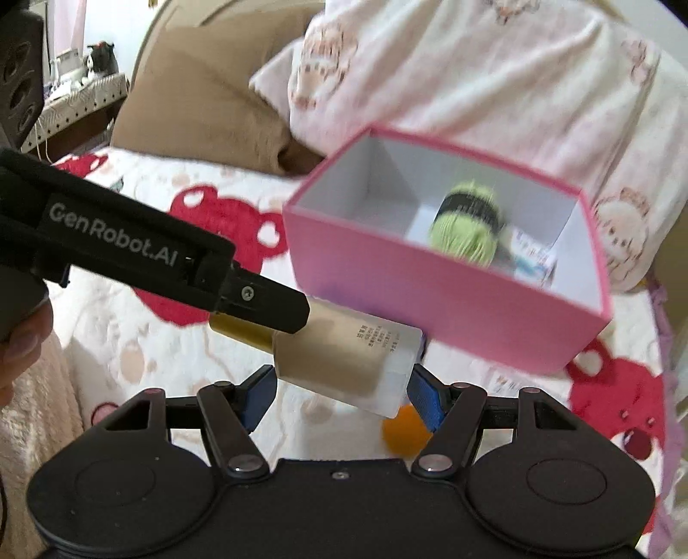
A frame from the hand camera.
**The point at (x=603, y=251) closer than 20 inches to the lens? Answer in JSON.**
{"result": true}

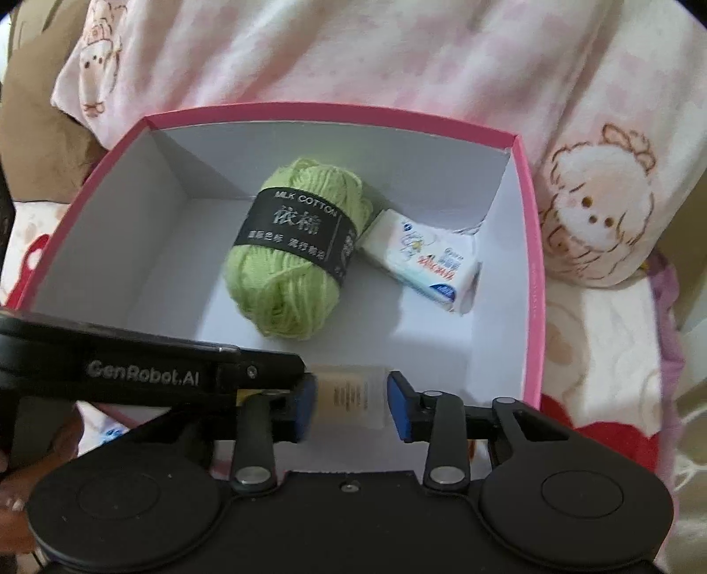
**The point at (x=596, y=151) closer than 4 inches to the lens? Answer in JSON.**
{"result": false}

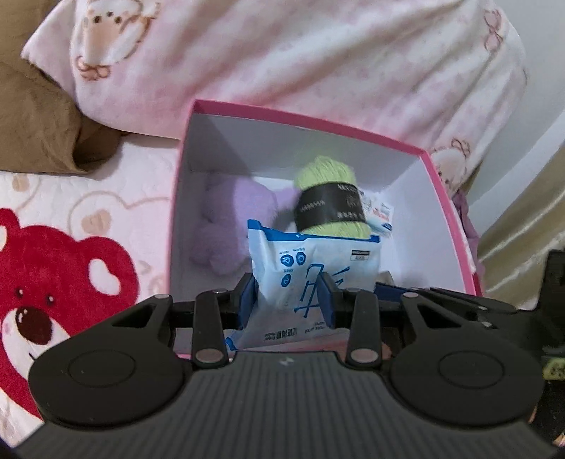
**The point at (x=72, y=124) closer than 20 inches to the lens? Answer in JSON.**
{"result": true}

